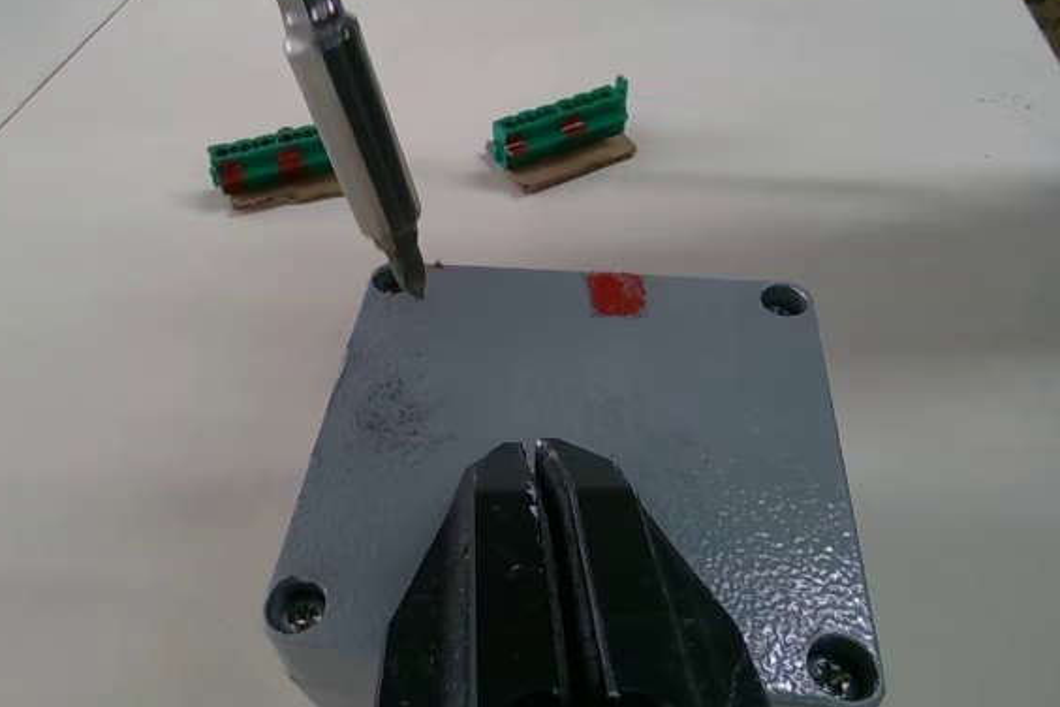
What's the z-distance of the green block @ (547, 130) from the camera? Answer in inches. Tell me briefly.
From where the picture was taken, the green block @ (547, 130) is about 9 in away.

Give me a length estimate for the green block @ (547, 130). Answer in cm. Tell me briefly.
A ruler laid along the green block @ (547, 130) would read about 5 cm.

